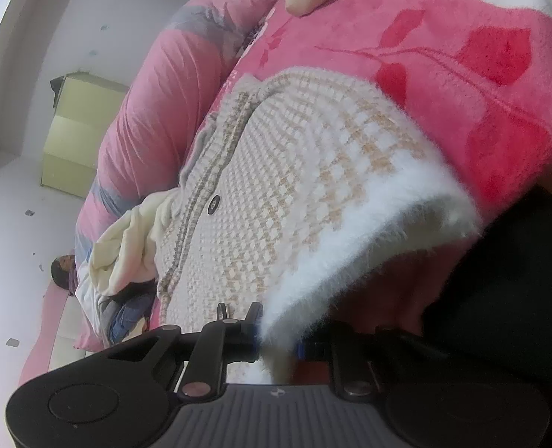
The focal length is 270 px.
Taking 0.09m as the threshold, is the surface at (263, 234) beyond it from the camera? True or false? true
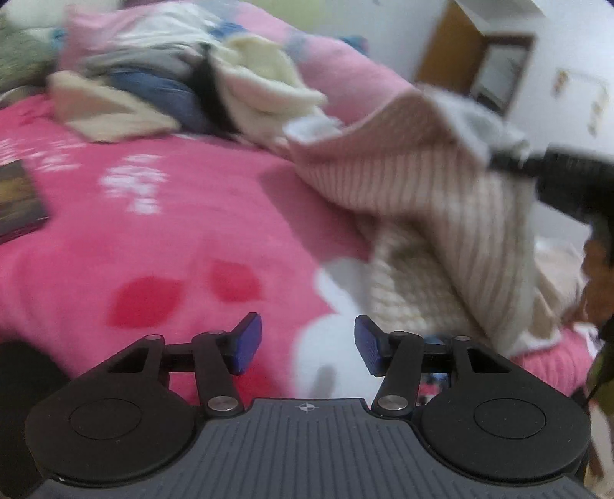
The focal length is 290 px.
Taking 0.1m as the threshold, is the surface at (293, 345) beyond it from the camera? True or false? true
